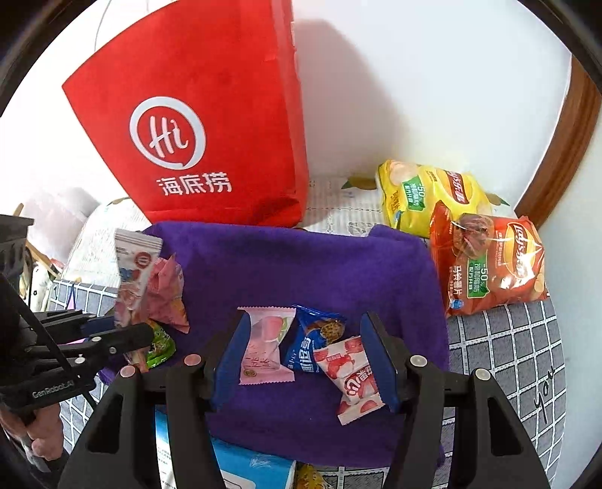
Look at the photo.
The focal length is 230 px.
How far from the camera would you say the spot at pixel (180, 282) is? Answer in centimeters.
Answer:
21.9 centimetres.
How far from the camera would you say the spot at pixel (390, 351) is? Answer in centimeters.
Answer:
8.1 centimetres.
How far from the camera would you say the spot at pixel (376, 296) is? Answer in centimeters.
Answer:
21.8 centimetres.
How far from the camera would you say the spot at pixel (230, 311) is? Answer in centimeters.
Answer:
22.7 centimetres.
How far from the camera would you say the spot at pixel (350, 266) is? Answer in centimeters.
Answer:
23.4 centimetres.
